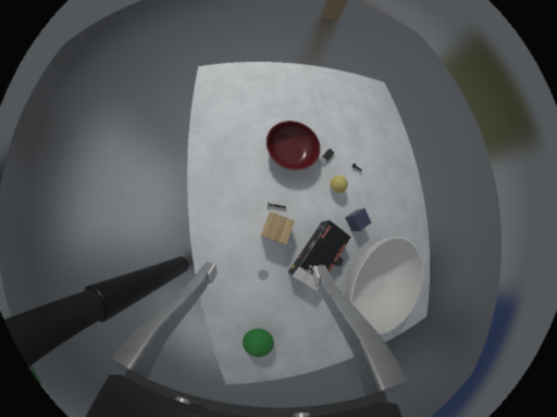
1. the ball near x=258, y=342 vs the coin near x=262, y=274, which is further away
The coin.
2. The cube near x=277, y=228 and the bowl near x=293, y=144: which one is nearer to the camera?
The cube.
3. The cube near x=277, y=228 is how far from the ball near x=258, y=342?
Roughly 19.7 centimetres.
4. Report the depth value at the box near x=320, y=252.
Roughly 29.7 centimetres.
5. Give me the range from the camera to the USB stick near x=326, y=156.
Roughly 35.8 centimetres.
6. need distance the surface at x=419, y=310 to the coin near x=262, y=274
Roughly 47.1 centimetres.
